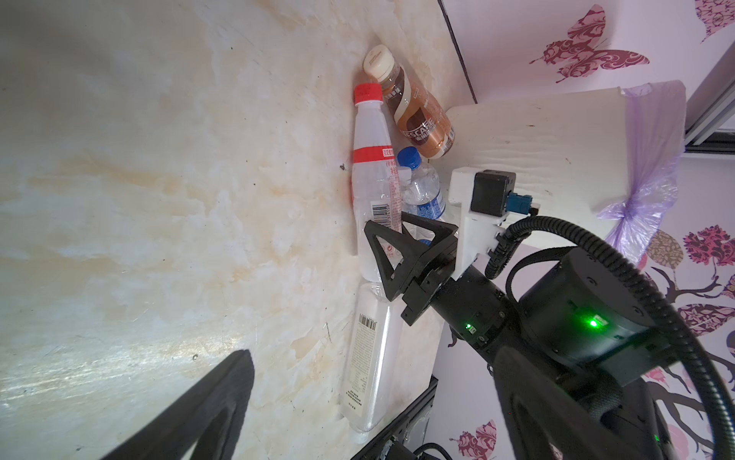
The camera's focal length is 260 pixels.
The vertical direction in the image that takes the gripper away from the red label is down.
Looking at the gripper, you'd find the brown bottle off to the right in this shot.
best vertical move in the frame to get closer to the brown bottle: up
